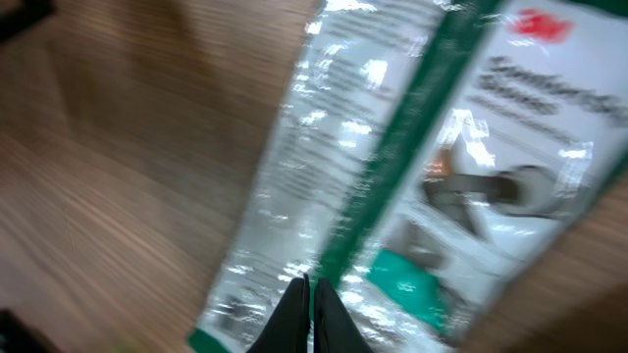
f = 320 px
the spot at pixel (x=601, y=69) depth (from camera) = 4.6 in.
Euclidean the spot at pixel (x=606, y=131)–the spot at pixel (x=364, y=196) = 3.9 in.
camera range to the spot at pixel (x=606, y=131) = 4.7 in.
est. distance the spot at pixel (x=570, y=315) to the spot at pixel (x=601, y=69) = 4.0 in.
